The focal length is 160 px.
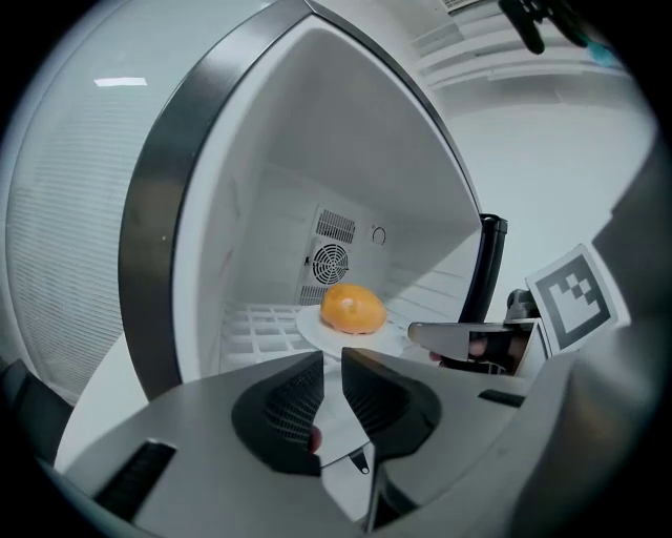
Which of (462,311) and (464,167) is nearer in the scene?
(464,167)

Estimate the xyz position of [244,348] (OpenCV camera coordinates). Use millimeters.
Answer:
(-86, 75, 128)

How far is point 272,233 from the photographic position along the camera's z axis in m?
0.244

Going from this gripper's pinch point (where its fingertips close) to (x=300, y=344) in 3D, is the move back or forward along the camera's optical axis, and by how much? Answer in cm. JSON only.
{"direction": "forward", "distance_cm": 5.4}

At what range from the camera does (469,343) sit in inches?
4.16

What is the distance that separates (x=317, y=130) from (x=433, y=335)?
0.243 m

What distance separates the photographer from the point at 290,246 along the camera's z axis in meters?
0.266

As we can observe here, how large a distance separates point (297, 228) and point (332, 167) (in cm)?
11.4

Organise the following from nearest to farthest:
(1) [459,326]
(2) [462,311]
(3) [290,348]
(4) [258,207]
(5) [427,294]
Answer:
(1) [459,326]
(3) [290,348]
(4) [258,207]
(2) [462,311]
(5) [427,294]

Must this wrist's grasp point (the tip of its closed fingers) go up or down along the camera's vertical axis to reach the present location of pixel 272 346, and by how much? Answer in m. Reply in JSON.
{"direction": "down", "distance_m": 0.026}

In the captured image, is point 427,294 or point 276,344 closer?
point 276,344

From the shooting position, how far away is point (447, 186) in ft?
0.541

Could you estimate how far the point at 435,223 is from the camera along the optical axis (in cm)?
29.2

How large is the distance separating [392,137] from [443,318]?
318 millimetres

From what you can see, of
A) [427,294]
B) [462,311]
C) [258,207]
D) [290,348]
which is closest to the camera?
[290,348]

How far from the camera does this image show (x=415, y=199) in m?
0.229

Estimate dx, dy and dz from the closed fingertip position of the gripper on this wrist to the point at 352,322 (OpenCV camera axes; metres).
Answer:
(0.013, 0.012, 0.077)

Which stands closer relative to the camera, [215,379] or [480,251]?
[215,379]

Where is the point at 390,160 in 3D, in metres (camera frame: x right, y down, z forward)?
(0.062, -0.123, 0.155)

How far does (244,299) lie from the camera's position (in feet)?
0.792

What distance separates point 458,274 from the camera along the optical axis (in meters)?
0.263

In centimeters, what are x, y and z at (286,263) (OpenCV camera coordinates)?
(-8.6, -0.9, 26.8)

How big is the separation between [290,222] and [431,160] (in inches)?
8.59

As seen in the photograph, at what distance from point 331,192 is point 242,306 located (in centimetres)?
24.7

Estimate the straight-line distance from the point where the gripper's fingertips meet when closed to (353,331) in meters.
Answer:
0.089

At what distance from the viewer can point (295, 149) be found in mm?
175

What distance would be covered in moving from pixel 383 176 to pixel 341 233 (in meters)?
0.145
